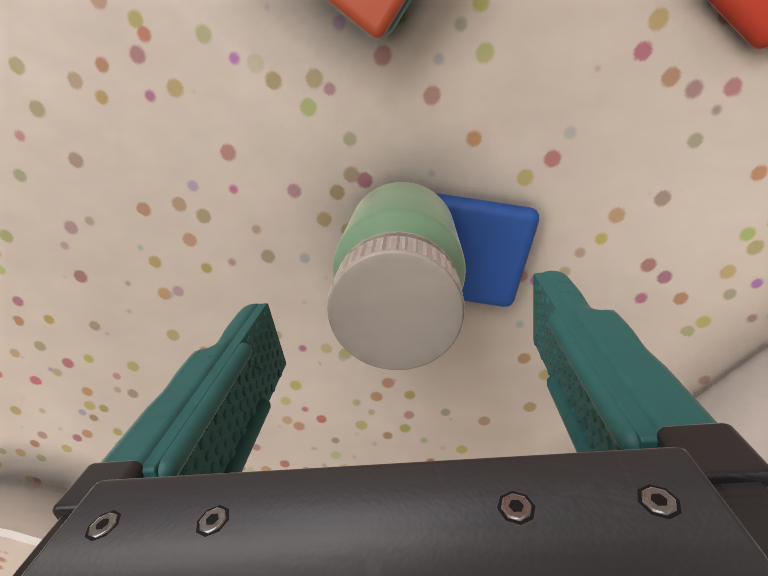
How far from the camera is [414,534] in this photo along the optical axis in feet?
0.177

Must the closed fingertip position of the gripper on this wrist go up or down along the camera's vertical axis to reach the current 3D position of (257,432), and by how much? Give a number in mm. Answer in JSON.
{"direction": "down", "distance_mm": 32}

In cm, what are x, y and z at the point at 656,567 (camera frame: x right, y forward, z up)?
(3.0, 4.6, -3.1)

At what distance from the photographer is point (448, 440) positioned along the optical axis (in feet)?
0.995

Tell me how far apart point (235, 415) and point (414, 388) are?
17.9cm

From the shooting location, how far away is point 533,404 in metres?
0.284

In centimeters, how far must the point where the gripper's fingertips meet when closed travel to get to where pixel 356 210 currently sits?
6.8

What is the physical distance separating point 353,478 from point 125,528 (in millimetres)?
34

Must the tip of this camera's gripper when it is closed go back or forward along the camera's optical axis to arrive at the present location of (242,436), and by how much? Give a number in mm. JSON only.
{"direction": "back", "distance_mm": 30}

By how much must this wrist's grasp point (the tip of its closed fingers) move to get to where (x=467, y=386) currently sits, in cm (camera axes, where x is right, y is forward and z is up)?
(5.1, 12.8, -5.5)

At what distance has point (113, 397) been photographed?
1.005 feet

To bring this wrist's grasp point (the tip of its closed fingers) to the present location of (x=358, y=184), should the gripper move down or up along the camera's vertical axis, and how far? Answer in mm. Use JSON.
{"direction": "up", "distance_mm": 69}

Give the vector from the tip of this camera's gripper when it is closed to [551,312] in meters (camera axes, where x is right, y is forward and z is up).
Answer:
(0.043, -0.031, 0.005)

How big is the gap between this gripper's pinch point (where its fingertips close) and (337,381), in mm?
148

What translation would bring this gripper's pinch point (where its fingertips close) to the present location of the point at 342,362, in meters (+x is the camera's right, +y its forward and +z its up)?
(-0.034, 0.126, -0.038)

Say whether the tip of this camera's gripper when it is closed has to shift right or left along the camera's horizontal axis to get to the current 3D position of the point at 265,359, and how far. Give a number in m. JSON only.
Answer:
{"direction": "left", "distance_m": 0.047}

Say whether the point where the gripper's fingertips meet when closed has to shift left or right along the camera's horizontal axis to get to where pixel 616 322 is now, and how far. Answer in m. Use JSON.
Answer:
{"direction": "right", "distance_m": 0.053}

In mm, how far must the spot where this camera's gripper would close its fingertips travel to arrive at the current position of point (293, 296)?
124

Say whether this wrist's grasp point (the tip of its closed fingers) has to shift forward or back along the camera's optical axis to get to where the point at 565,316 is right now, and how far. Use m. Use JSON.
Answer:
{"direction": "back", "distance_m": 0.039}

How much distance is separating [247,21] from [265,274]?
132mm
